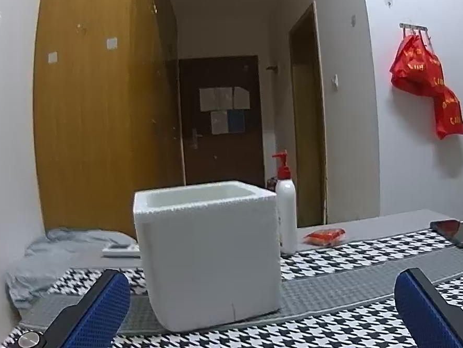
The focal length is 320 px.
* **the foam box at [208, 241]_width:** 16.6 centimetres
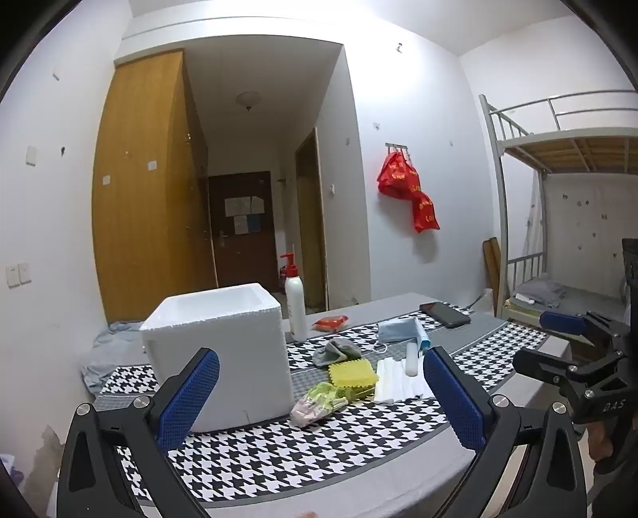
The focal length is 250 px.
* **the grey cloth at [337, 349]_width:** 4.5 centimetres
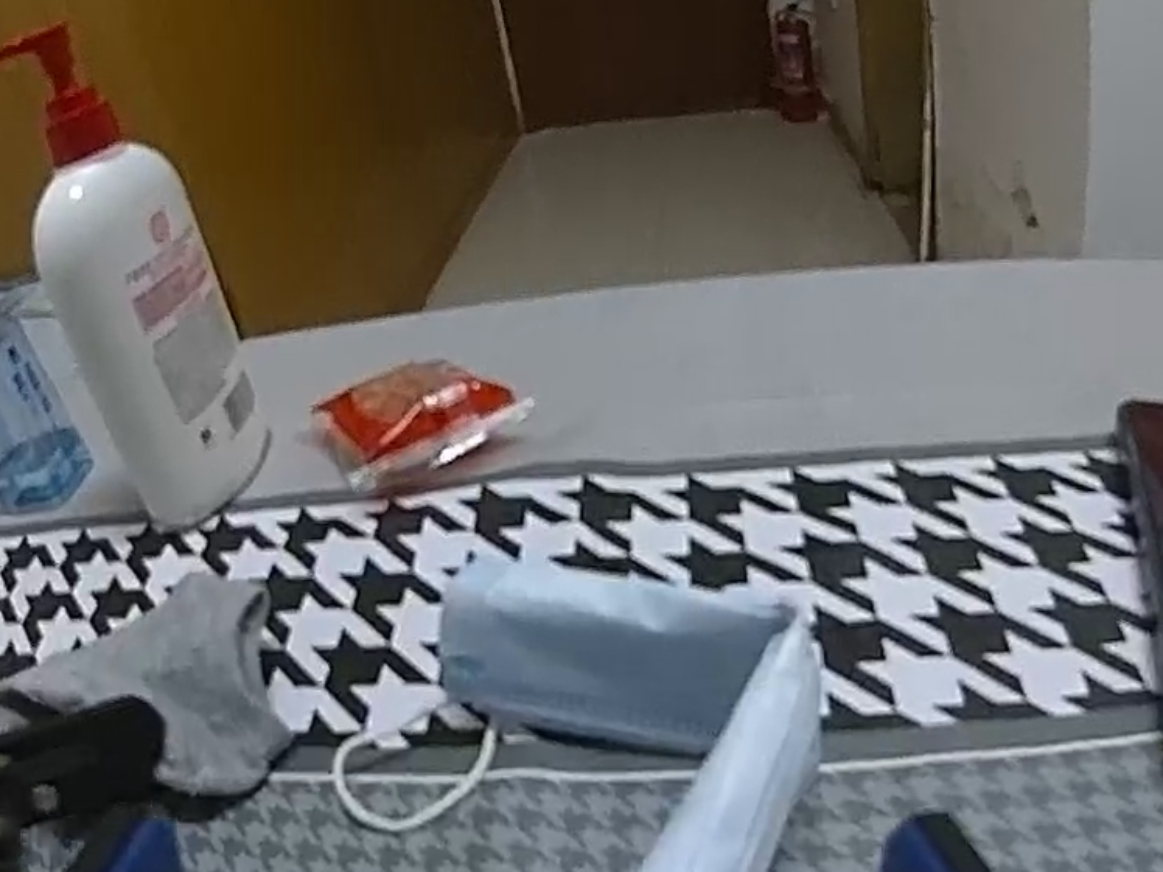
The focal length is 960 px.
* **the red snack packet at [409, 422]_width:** 6.7 centimetres
